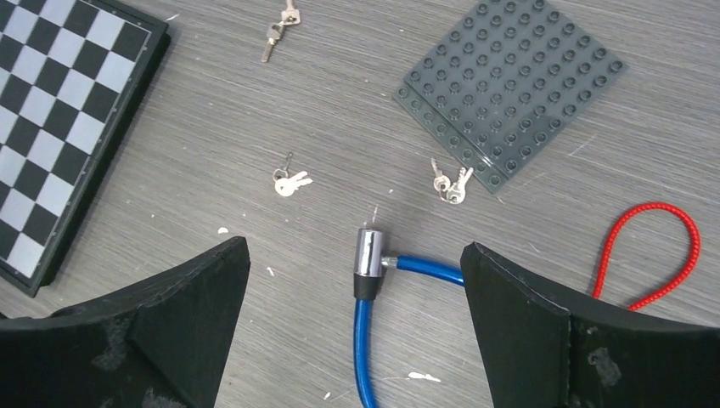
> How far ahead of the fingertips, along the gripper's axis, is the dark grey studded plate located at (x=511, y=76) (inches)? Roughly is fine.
8
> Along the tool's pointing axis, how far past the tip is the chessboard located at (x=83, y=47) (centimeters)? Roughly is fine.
30
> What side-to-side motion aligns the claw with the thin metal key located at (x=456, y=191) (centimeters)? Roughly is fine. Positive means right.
8
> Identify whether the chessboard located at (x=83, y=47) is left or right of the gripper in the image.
left
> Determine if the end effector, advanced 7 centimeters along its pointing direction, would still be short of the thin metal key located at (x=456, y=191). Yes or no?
Yes.
